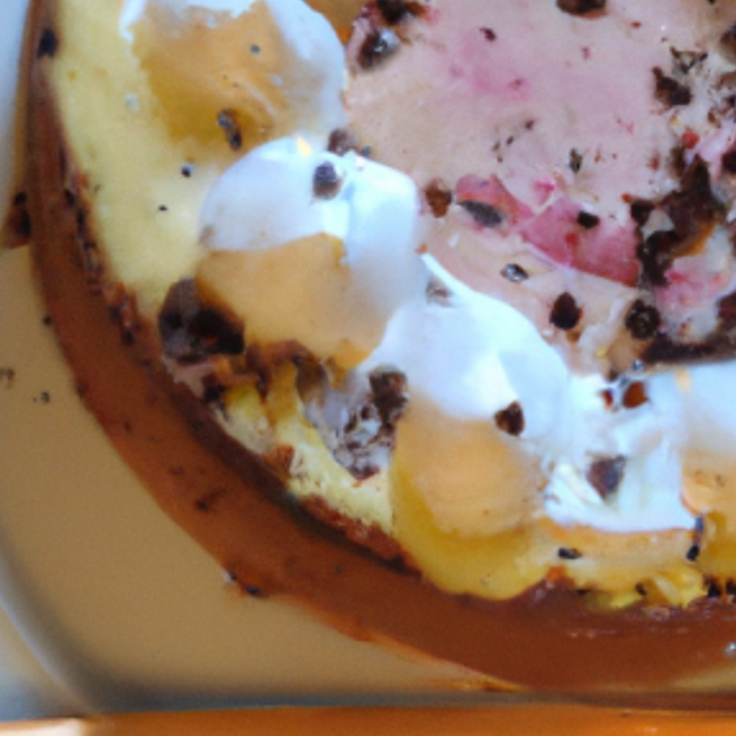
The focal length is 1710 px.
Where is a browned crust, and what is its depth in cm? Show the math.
Location: (326, 542)
Edge pixels: (34, 234), (734, 657)
Apparent size = √((734 − 34)² + (657 − 234)²) = 818 px
True size ≈ 8.1 cm
Distance = focal length × true size ÷ apparent size = 1710 × 8.1 ÷ 818 = 16.9 cm
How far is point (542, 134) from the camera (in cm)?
17.3
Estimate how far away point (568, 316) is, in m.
0.168
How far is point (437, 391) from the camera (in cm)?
15.5
